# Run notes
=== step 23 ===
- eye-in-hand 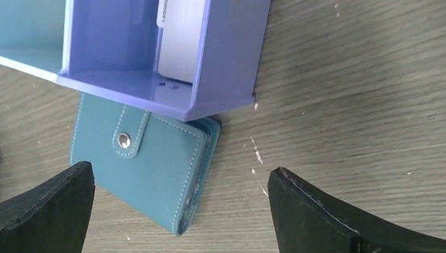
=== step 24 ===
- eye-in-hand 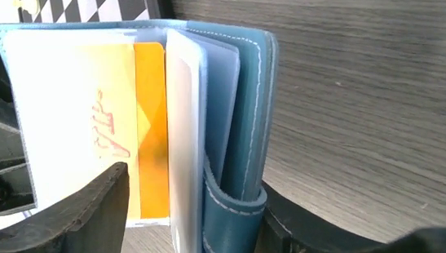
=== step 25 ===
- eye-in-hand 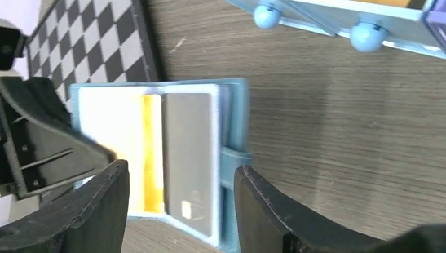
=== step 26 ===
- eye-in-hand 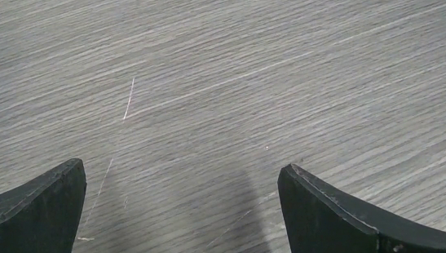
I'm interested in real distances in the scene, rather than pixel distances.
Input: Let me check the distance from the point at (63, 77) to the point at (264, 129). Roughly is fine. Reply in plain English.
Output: Approximately 13 cm.
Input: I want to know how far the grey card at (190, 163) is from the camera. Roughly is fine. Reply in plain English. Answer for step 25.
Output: Around 22 cm.
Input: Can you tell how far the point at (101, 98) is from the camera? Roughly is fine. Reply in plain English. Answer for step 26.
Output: Estimated at 20 cm.
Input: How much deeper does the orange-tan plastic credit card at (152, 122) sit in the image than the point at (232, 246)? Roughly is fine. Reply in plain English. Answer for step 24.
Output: About 5 cm.
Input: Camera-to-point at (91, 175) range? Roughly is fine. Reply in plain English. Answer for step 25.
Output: It's 26 cm away.
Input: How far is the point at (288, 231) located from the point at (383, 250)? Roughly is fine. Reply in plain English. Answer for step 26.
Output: My estimate is 7 cm.
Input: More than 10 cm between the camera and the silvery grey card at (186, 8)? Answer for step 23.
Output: yes
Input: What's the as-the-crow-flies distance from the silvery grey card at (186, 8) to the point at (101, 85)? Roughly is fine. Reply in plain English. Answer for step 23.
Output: Straight line: 7 cm.
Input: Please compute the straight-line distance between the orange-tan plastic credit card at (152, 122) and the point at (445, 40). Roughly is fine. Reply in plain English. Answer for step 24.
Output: Straight line: 12 cm.
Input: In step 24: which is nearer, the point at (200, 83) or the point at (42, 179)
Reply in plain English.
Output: The closer one is the point at (200, 83).
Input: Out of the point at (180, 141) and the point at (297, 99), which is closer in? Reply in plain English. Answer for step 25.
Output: The point at (180, 141).
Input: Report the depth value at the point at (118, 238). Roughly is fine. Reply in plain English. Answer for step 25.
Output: 12 cm from the camera.
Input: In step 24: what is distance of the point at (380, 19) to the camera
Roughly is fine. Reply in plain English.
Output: It's 16 cm away.
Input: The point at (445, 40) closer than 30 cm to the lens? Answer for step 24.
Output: yes
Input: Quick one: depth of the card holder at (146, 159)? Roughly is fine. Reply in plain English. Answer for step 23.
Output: I'd say 22 cm.
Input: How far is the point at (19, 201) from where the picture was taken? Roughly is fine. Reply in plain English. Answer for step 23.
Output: Looks like 9 cm.
